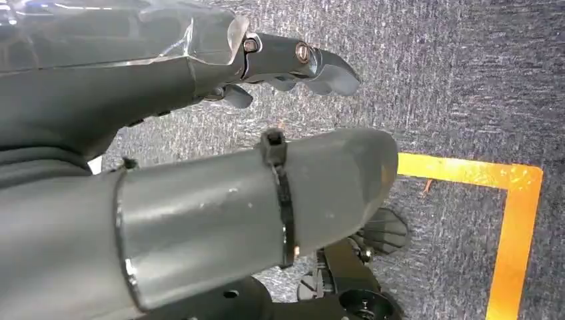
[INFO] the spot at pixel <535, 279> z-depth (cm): 47.4
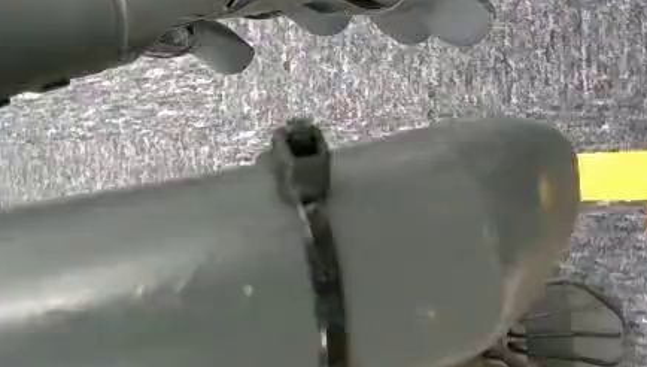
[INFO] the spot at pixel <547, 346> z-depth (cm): 56.8
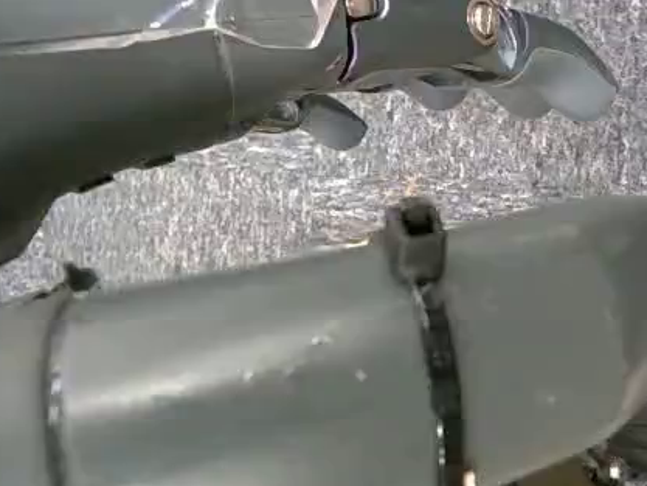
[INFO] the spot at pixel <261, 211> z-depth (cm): 78.0
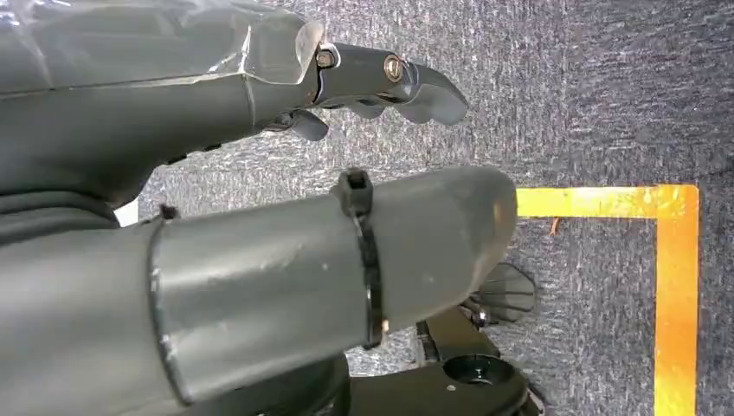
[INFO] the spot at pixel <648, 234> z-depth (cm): 48.8
